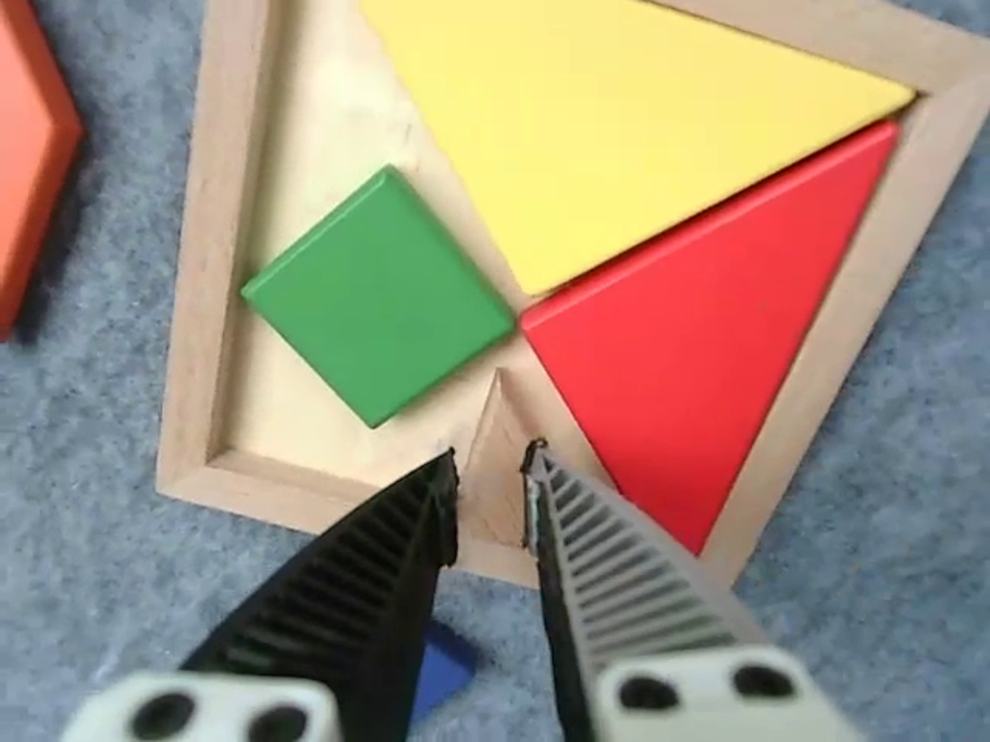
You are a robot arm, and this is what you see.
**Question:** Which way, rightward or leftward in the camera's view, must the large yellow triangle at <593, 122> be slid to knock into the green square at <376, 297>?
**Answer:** Leftward

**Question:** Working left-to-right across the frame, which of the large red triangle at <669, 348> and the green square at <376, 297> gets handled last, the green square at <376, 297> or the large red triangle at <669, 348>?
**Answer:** The large red triangle

